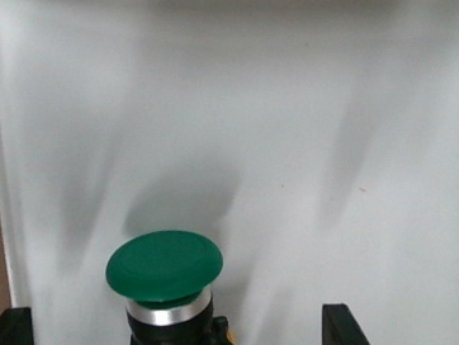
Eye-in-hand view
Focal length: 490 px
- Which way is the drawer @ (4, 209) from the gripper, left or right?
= left
